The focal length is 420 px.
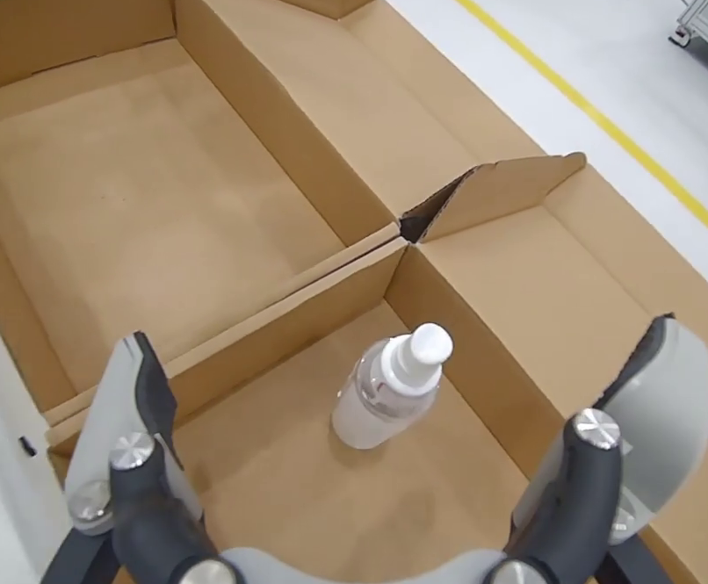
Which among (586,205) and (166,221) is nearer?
(166,221)

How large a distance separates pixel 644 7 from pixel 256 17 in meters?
3.187

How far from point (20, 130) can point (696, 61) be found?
10.302 ft

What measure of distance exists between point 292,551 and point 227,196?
0.255m

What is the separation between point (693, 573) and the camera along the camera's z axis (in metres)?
0.196

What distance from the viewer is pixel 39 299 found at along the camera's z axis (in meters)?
0.278

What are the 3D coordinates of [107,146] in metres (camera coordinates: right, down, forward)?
(-0.197, -0.116, 0.345)

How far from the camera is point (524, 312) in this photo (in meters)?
0.272

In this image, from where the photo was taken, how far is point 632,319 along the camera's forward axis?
34.2 centimetres

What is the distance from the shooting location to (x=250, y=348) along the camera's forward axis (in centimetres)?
24.0

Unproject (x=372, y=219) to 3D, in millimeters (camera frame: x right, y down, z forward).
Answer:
(11, -50, 294)

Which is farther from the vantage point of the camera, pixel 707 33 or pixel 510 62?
pixel 707 33

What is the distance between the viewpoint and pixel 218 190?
1.121 ft

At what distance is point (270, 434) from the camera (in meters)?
0.265

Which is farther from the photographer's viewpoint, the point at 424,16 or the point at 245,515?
the point at 424,16

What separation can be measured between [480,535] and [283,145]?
1.045ft

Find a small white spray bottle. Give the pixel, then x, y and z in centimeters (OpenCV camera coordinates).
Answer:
(385,403), at (1.2, 4.9, 18.2)

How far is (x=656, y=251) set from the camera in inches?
14.67
